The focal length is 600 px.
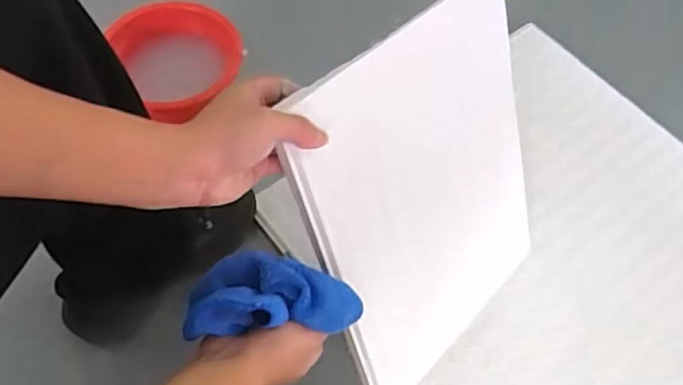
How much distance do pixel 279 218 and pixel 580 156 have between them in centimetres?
44.9

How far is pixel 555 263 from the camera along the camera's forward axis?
2.664 ft

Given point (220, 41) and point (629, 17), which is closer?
point (220, 41)

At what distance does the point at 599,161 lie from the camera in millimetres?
880

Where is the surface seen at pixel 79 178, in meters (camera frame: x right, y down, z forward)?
(-0.167, -0.009, 0.382)

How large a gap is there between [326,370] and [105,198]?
40.8 cm

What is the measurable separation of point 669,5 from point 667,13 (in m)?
0.026

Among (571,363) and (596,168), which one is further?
(596,168)

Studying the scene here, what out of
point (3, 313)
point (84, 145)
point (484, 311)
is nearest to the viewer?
point (84, 145)

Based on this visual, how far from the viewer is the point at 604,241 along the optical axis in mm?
830

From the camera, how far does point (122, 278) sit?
0.693 metres

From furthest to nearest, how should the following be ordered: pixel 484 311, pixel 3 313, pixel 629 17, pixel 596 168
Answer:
pixel 629 17 > pixel 596 168 > pixel 484 311 > pixel 3 313

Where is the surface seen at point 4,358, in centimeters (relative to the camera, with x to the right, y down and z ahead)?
(-37.8, 18.6, 67.1)

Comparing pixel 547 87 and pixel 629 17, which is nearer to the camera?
pixel 547 87

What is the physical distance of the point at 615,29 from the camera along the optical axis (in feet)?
6.953

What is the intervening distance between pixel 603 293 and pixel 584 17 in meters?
1.580

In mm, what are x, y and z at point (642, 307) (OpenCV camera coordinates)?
(391, 149, 782)

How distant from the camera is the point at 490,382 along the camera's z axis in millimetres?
734

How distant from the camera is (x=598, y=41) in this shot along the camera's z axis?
2.151 meters

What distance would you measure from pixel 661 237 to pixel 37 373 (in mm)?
816

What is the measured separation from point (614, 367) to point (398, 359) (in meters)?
0.289

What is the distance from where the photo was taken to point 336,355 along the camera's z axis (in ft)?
2.382

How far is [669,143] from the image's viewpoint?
2.950ft
